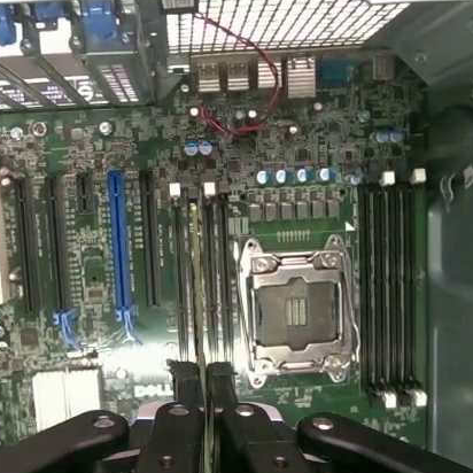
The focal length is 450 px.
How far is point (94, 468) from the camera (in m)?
0.093
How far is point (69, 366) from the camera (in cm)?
31.1
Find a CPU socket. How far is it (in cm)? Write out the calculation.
Pixel: (297, 319)
Endpoints: (294, 252), (302, 372)
Size in the image = √((302 − 294)² + (372 − 252)²) = 120 px
Actual size ≈ 8.4 cm
Depth = focal length × actual size / size in the image = 450 × 8.4 / 120 = 31.5 cm
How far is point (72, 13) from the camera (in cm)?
18.3
